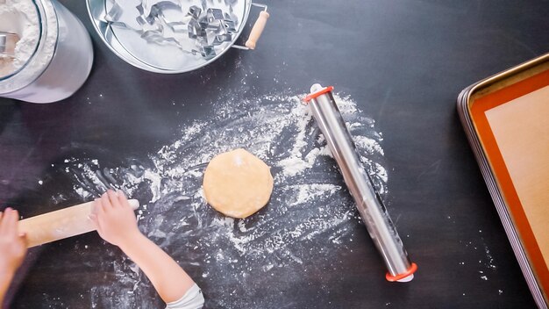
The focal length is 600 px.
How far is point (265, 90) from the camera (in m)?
1.207
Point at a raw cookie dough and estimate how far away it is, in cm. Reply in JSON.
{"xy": [238, 183], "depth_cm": 119.1}
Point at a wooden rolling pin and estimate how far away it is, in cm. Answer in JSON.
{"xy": [60, 224], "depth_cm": 114.1}
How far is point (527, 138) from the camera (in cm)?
117.4
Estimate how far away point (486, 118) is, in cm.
117.1
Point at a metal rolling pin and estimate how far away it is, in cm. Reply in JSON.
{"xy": [360, 185], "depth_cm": 116.9}
